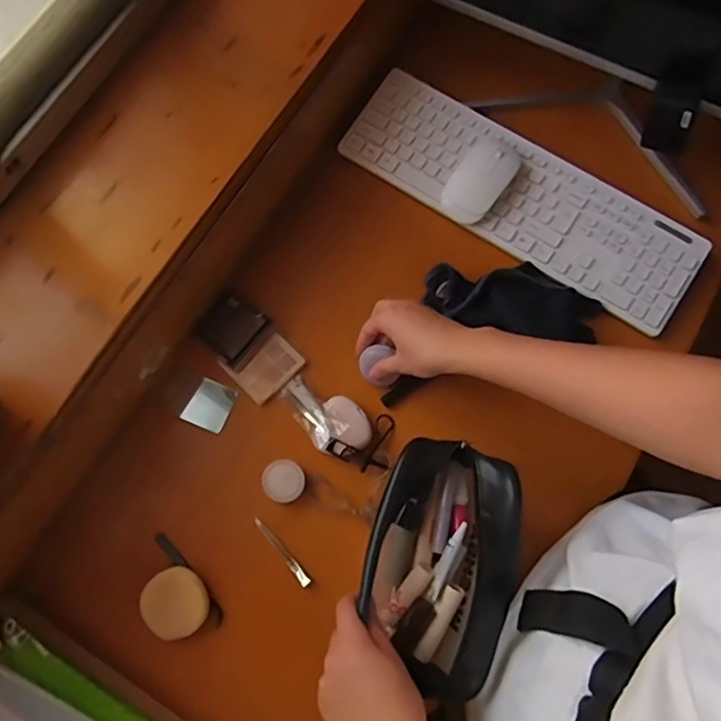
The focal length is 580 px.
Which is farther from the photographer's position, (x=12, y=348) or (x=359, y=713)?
(x=12, y=348)

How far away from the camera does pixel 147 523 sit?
24.04 inches

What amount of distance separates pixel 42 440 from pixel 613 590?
48.0 cm

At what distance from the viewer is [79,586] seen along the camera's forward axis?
0.584 metres

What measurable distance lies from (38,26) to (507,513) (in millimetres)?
592

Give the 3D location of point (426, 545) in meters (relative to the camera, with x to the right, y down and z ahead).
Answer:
(0.062, 0.176, 0.548)

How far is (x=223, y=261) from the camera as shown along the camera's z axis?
661 millimetres

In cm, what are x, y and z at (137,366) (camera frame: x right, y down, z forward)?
(-23.3, 0.6, 60.3)

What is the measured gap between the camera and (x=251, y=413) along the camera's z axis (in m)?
0.632

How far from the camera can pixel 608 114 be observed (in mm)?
731

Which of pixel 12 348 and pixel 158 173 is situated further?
pixel 158 173

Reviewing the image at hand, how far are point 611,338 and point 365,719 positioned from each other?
464 mm

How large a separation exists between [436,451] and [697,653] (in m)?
0.289

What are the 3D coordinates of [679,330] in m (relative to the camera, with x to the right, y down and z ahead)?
(0.365, -0.034, 0.660)

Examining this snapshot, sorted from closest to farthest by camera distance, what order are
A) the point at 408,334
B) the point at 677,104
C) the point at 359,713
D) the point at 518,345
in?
1. the point at 359,713
2. the point at 518,345
3. the point at 408,334
4. the point at 677,104

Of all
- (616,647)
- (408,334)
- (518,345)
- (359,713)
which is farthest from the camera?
(408,334)

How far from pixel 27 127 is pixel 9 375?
232 millimetres

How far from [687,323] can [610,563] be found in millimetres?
354

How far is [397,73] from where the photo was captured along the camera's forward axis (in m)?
0.709

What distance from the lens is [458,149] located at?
68.7 centimetres

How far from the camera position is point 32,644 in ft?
1.756

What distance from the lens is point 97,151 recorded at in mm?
585
